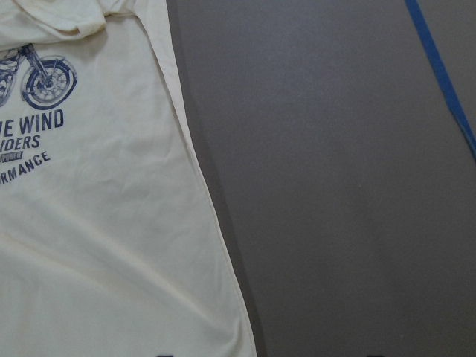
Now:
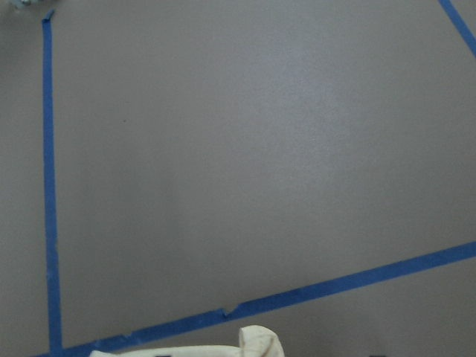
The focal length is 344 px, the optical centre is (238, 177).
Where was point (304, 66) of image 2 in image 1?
out of view
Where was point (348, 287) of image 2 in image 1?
out of view
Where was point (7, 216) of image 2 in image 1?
out of view
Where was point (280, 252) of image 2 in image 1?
out of view
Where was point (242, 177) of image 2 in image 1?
out of view
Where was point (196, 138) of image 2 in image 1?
out of view
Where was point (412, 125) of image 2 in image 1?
out of view
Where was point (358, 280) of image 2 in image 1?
out of view
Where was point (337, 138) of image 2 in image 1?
out of view
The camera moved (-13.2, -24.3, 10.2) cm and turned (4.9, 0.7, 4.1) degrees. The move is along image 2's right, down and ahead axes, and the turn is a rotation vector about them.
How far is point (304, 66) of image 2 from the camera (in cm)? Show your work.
Match in image 1: out of view, so can't triangulate
Depth by eye ~ 32.1 cm
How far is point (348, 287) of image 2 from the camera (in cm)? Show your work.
Match in image 1: out of view, so can't triangulate
Depth by eye ~ 24.5 cm
